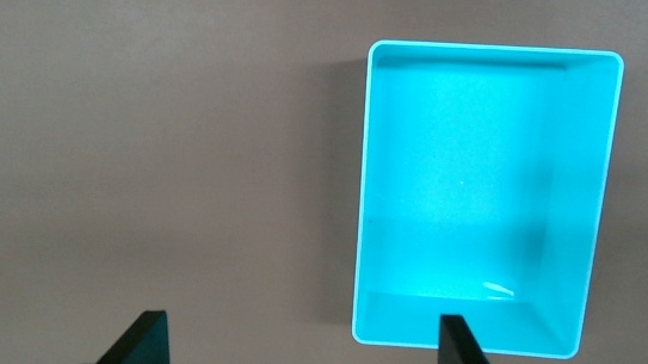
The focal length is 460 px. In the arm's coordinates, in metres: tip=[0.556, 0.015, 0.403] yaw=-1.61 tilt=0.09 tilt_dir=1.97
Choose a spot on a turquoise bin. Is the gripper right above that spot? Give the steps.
Turquoise bin: pixel (487, 150)
Spot straight below the gripper: (352, 154)
Gap right in the image ≈ 0.161 m
Gap up in the image ≈ 0.004 m
Image right, in the arm's axes = (cos(yaw), sin(yaw)) = (cos(-1.61), sin(-1.61)) = (-0.039, -0.999)
Image up, in the arm's axes = (-sin(yaw), cos(yaw)) = (0.999, -0.039)
Move = gap right * image right + gap up * image up = 0.161 * (-0.039, -0.999) + 0.004 * (0.999, -0.039) = (-0.002, -0.161) m
Goal = tip + move = (0.556, 0.015) + (-0.002, -0.161) = (0.554, -0.146) m
Distance to move = sqrt((-0.002)^2 + (-0.161)^2) = 0.161 m
Lined up (within 0.02 m)? 0.161 >= 0.02, so no
